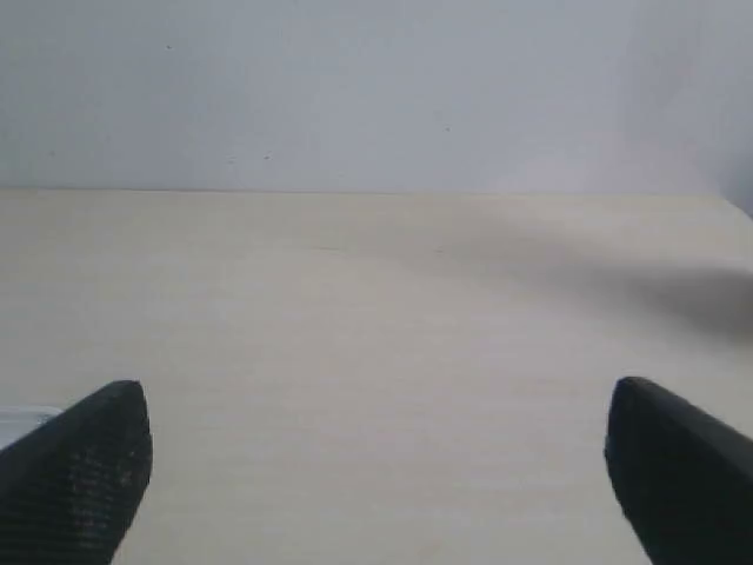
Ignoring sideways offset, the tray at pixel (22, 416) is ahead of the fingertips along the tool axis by 21.0 centimetres.
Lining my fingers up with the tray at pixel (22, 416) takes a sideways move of 21.9 centimetres to the left.
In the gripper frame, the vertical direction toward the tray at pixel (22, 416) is down.
